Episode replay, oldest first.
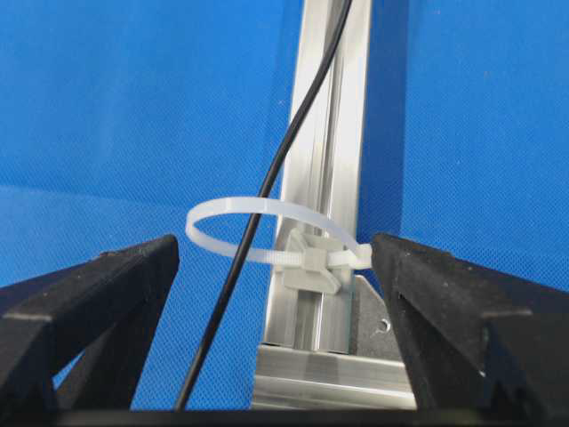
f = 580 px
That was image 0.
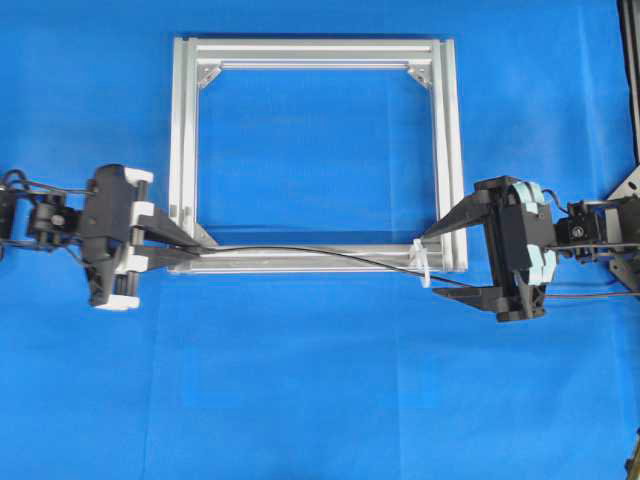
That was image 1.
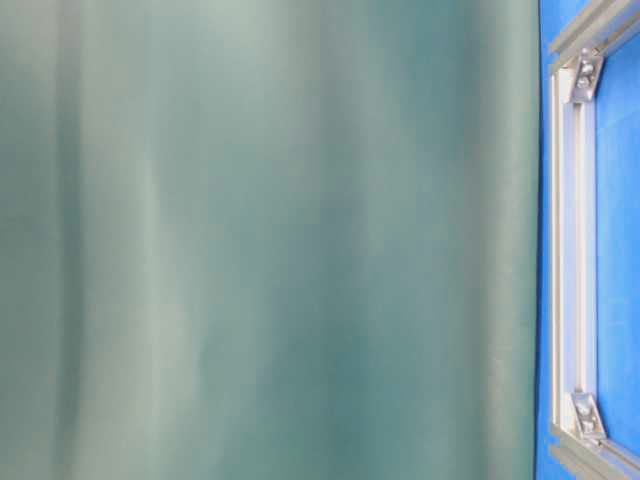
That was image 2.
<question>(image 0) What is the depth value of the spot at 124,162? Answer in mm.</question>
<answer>255 mm</answer>
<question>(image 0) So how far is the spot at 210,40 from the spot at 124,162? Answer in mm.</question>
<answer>76 mm</answer>
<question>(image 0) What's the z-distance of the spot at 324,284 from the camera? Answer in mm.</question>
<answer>204 mm</answer>
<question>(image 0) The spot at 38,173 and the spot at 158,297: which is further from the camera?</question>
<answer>the spot at 38,173</answer>
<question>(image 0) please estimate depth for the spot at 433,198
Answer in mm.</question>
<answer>253 mm</answer>
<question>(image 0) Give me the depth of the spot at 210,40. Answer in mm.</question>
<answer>282 mm</answer>
